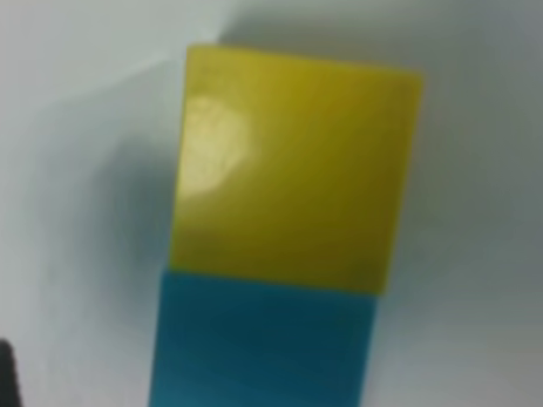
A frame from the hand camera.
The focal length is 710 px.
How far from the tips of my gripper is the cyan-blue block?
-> 0.009 meters
